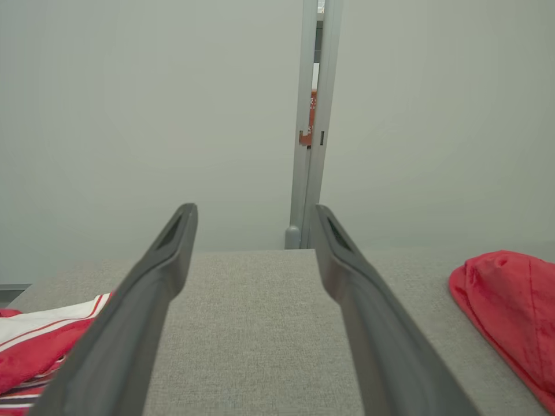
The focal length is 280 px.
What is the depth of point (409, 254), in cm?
43.0
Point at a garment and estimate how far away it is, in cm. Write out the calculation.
Pixel: (542, 312)
Opposite edges: (529, 256), (529, 388)
Span in the image = 388 - 256 = 132 px
Physical span ≈ 11.7 cm
Distance = focal length * physical span / span in the image = 280 * 11.7 / 132 = 24.8 cm
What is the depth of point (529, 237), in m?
0.811
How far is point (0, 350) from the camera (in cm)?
20.9
